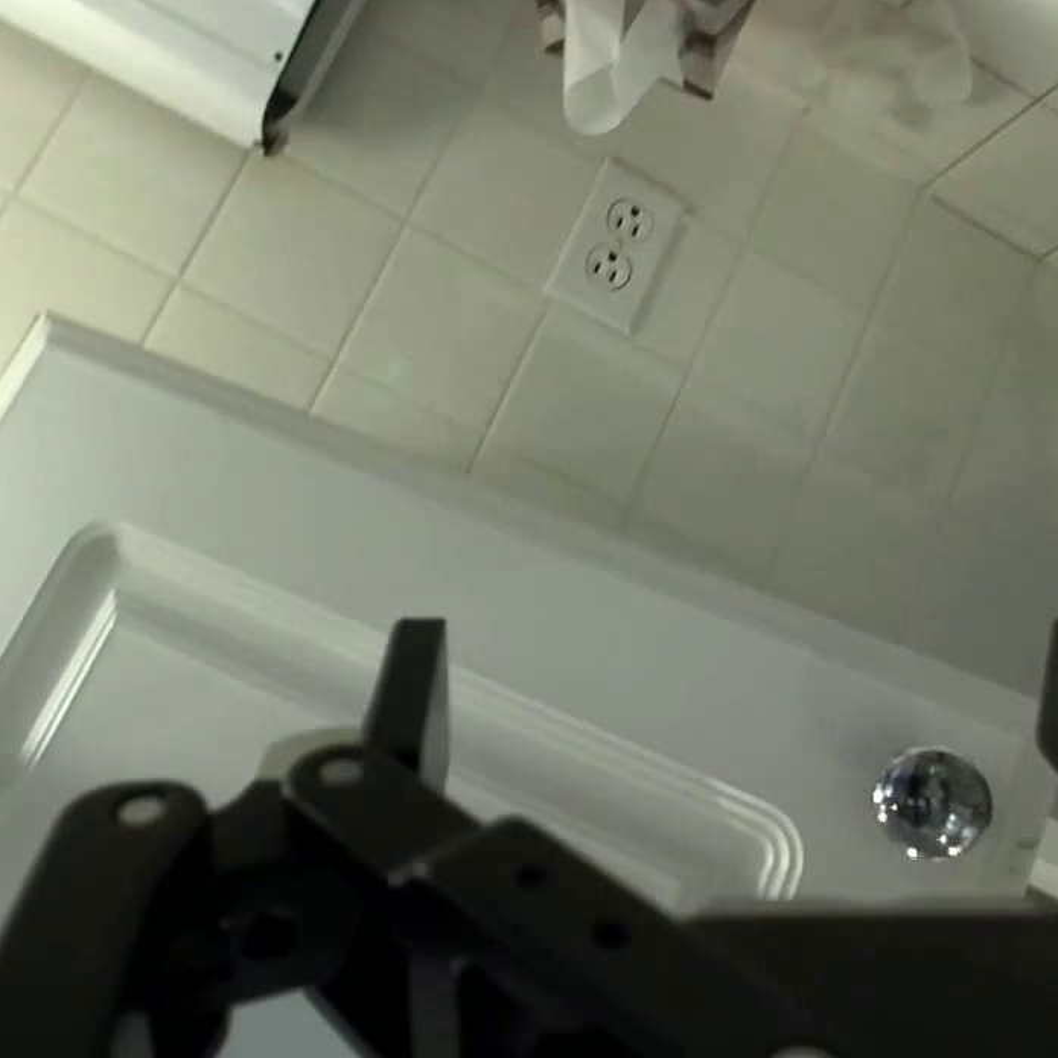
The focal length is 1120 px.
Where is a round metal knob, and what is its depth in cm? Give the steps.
Location: (930, 793)
Opposite edges: (894, 841), (970, 764)
Size in pixels = √((970 − 894)² + (841 − 764)²) = 108 px
Physical size ≈ 2.9 cm
Depth = focal length × physical size ÷ size in pixels = 1120 × 2.9 ÷ 108 = 30.1 cm
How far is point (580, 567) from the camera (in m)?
0.349
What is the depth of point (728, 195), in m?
0.806
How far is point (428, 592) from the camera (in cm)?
35.1
